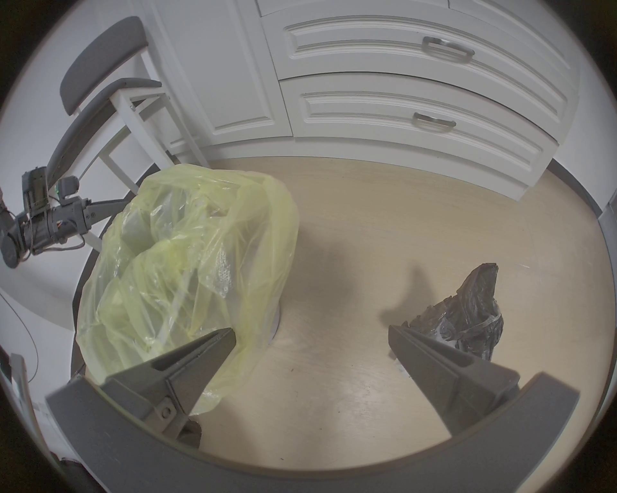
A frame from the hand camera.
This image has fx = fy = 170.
Query: Is the point at [377, 304] at a shallower depth than the point at [423, 198]?
a. Yes
b. No
Result: a.
Query: Please estimate how far the point at [343, 217] lies from the point at [323, 401].
a. 55 cm
b. 37 cm
Result: b.
Query: Does the point at [415, 243] appear closer to the camera than the point at [343, 217] in this picture?
a. Yes
b. No
Result: a.
Query: Is the point at [323, 401] set back farther from the camera than the point at [378, 127]?
a. Yes
b. No
Result: b.
Query: If you measured straight from the point at [308, 125] to the point at [423, 198] with a ruler, what would you get?
a. 38 cm
b. 27 cm
Result: a.
Query: The point at [378, 127] to the point at [377, 304], how far?
a. 43 cm
b. 23 cm
Result: a.
